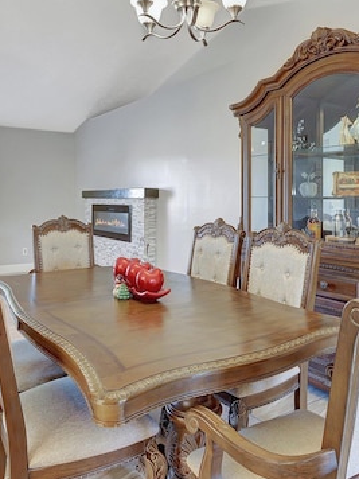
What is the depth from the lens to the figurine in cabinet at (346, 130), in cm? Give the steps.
Edges: (343, 115), (347, 145)
Real size across the view ≈ 18.9 cm
Apparent size = √((347 - 343)² + (145 - 115)²) = 30 px
Focal length ≈ 440 px
Depth = focal length · real size / apparent size = 440 · 18.9 / 30 = 277.2 cm
